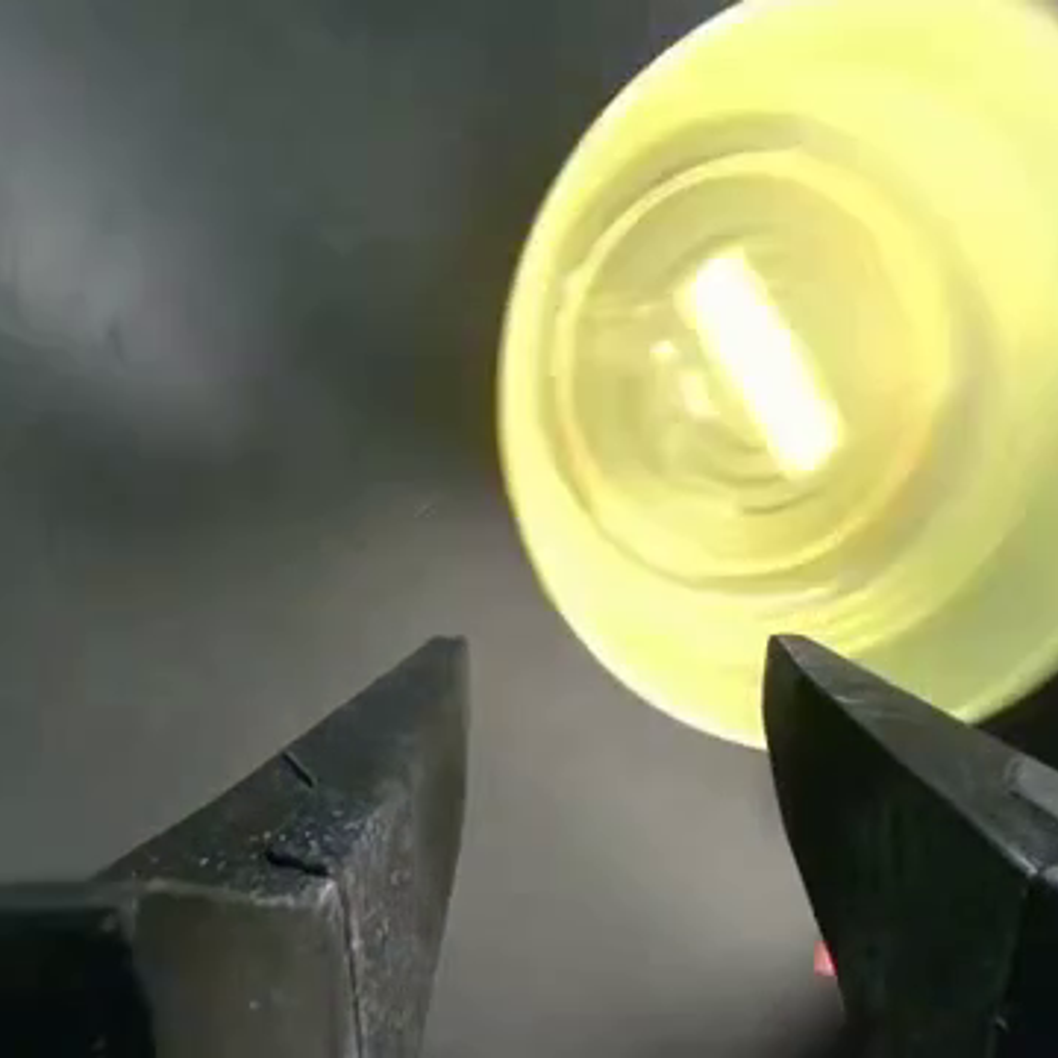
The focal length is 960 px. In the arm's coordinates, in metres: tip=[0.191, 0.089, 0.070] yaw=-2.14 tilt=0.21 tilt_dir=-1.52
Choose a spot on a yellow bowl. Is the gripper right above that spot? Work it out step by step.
Yellow bowl: at (850, 351)
Spot straight below the gripper: (542, 536)
Offset right in the picture ≈ 0.063 m
Offset up in the picture ≈ 0.034 m
Picture right, in the arm's axes = (cos(yaw), sin(yaw)) = (cos(-2.14), sin(-2.14)) = (-0.539, -0.842)
Picture up, in the arm's axes = (-sin(yaw), cos(yaw)) = (0.842, -0.539)
Move = offset right * picture right + offset up * picture up = 0.063 * (-0.539, -0.842) + 0.034 * (0.842, -0.539) = (-0.005, -0.071) m
New position = tip + move = (0.191, 0.089) + (-0.005, -0.071) = (0.186, 0.018) m
Distance to move = sqrt((-0.005)^2 + (-0.071)^2) = 0.071 m
Lined up (within 0.02 m)? 0.071 >= 0.02, so no
